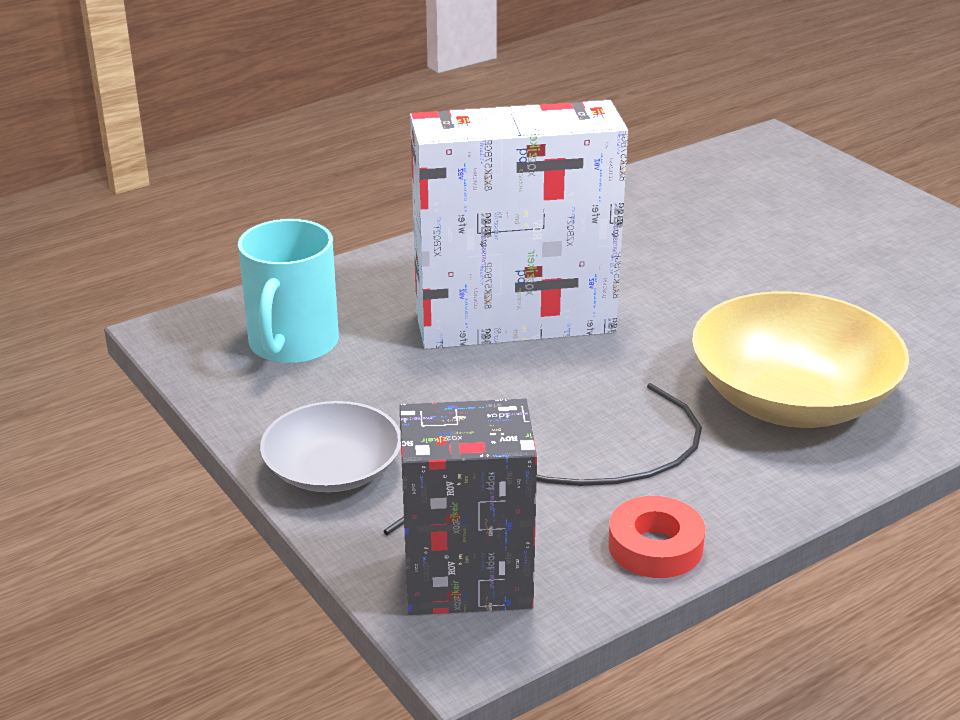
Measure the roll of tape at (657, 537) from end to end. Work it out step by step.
True span ≈ 6.6 cm
Endpoints: (609, 537), (704, 537)
Span in pixels = 704 - 609 = 95 px
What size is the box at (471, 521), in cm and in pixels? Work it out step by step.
True span ≈ 14.3 cm
Endpoints: (466, 401), (475, 611)
Span in pixels = √((475 - 466)² + (611 - 401)²) = 210 px
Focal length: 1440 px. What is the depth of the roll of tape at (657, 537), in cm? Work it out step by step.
Depth = focal length · true span / span in pixels = 1440 · 6.6 / 95 = 100.0 cm
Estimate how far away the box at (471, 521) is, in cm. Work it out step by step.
Depth = focal length · true span / span in pixels = 1440 · 14.3 / 210 = 98.1 cm
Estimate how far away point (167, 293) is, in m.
3.165
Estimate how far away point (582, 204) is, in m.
1.189
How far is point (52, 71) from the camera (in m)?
3.497
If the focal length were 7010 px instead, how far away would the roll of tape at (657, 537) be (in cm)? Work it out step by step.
Depth = focal length · true span / span in pixels = 7010 · 6.6 / 95 = 487.0 cm
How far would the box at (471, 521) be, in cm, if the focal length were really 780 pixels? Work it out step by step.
Depth = focal length · true span / span in pixels = 780 · 14.3 / 210 = 53.1 cm
